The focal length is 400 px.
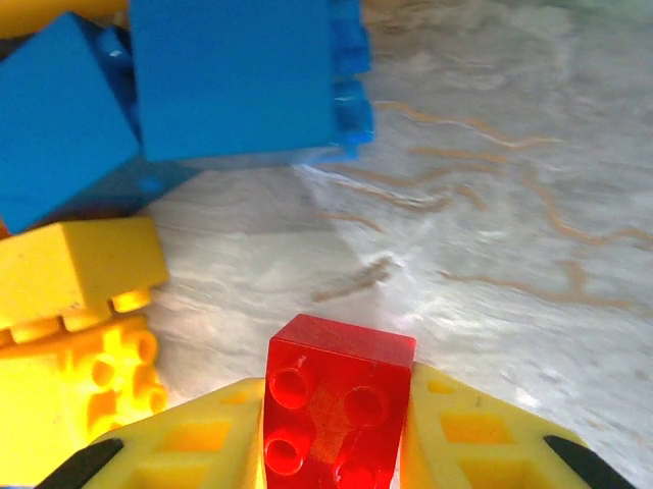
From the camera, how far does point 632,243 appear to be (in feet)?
0.295

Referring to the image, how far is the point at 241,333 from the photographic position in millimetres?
113

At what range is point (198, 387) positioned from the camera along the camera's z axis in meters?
0.118

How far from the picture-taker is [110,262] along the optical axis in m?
0.097

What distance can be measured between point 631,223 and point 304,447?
8.8cm

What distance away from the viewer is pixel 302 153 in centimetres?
8.0

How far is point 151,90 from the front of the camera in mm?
76

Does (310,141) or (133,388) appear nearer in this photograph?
(310,141)

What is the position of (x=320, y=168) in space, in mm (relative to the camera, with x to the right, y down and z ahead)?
(-2, -20, 103)

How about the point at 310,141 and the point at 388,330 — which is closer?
the point at 310,141

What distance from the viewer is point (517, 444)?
6.1cm

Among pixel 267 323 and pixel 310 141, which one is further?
pixel 267 323

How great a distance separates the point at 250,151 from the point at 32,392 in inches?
3.15

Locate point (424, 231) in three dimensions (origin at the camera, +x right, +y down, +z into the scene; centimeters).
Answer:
(2.4, -0.3, 9.9)

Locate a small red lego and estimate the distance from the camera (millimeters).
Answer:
(337, 392), 81 millimeters

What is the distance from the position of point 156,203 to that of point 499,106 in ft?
0.308

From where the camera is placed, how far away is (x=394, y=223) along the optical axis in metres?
0.100

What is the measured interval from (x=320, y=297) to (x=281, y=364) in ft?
0.088
